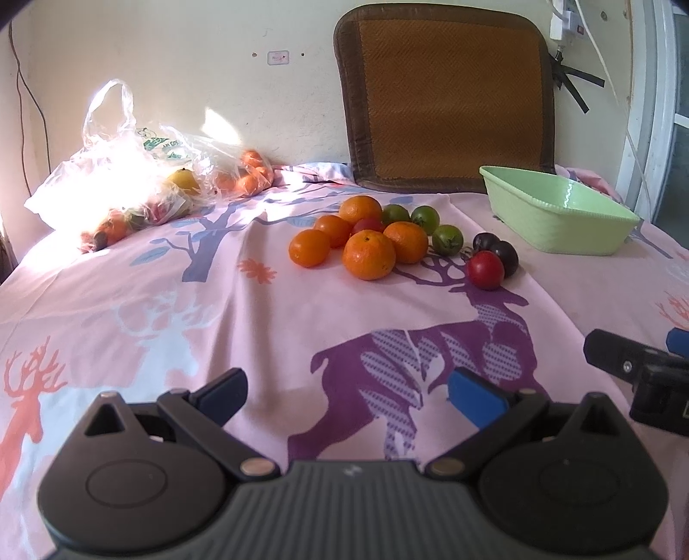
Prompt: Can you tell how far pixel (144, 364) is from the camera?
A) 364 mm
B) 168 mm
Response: B)

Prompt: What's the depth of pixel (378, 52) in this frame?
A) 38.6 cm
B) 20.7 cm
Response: A)

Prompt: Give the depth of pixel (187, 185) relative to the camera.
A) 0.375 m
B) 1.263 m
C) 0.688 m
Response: A)

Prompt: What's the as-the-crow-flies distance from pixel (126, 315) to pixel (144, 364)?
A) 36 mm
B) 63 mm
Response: B)

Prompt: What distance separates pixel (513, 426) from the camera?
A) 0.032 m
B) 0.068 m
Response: B)

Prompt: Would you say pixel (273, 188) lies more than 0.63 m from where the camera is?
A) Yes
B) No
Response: B)

